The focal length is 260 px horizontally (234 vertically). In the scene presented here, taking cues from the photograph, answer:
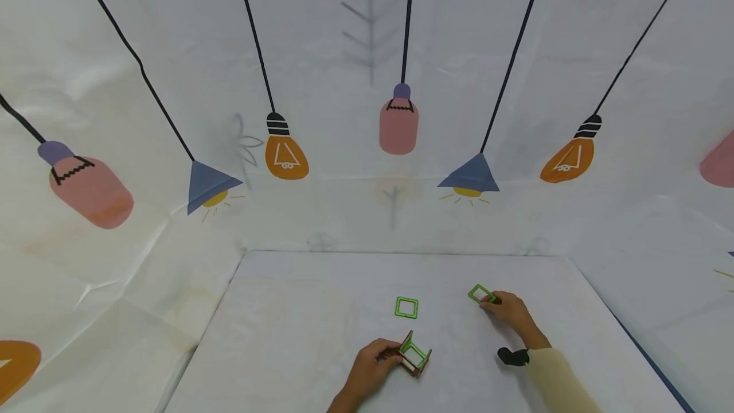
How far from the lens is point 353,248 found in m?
0.810

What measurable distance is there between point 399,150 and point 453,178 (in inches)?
5.96

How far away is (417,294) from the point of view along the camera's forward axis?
0.702 m

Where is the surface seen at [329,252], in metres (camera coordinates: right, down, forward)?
(-0.116, 0.154, 0.816)

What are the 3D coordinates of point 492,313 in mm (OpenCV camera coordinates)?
(302, 282, 633)

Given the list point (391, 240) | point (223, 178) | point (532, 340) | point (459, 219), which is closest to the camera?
point (532, 340)

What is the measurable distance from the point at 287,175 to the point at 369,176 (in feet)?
0.630

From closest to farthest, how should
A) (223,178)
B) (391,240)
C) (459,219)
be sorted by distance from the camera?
(223,178) < (459,219) < (391,240)

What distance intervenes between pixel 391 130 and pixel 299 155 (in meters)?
0.207

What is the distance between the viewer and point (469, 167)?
0.580 metres

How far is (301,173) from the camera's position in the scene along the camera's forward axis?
609mm

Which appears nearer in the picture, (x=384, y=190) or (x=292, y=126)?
(x=292, y=126)

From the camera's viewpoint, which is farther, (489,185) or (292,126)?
(489,185)

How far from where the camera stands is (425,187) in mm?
629

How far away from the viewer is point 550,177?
0.598m

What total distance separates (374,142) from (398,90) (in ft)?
0.385

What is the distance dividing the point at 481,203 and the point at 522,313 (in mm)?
284

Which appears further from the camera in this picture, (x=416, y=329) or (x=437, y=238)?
(x=437, y=238)

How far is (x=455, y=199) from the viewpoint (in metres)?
0.651

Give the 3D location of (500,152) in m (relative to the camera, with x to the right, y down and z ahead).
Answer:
(0.278, -0.128, 0.545)

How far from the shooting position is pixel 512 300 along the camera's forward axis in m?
0.600

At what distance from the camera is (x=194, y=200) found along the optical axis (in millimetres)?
570

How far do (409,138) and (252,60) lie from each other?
0.319 m
